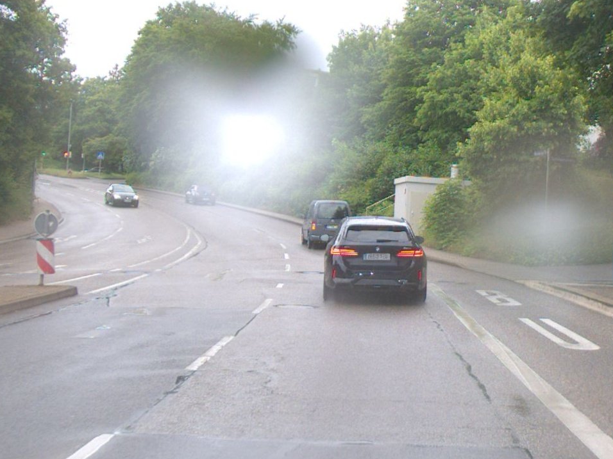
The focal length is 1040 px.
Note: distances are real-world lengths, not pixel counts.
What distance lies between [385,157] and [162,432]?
51170mm

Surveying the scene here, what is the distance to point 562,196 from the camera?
36.5 m

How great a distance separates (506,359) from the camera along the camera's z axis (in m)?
11.6

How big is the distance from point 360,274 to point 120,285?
7.04 metres

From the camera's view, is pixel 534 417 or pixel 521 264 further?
pixel 521 264

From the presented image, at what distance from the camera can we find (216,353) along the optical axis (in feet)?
39.1

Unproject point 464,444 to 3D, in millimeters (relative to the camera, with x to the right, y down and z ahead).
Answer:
(1107, 1438, 7186)

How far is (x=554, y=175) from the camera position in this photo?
118 feet

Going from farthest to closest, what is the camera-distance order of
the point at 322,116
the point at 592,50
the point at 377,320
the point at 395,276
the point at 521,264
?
the point at 322,116 > the point at 521,264 > the point at 592,50 > the point at 395,276 > the point at 377,320

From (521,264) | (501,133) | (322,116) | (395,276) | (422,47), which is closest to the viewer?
(395,276)

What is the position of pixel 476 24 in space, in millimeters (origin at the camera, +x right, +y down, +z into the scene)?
(10154, -11808, 61439)

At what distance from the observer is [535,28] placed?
25.2m

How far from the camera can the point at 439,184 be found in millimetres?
48160

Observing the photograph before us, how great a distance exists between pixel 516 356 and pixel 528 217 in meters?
27.1

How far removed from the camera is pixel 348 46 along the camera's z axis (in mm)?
75805

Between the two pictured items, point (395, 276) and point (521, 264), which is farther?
point (521, 264)

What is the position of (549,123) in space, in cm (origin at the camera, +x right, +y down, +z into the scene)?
(849, -355, 3563)

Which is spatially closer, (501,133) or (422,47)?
(501,133)

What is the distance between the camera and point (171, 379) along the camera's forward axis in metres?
9.79

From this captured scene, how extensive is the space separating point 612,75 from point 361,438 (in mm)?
18387

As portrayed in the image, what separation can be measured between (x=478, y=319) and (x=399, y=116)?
4886 centimetres

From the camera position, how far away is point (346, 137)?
73144mm

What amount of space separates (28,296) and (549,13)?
13789 mm
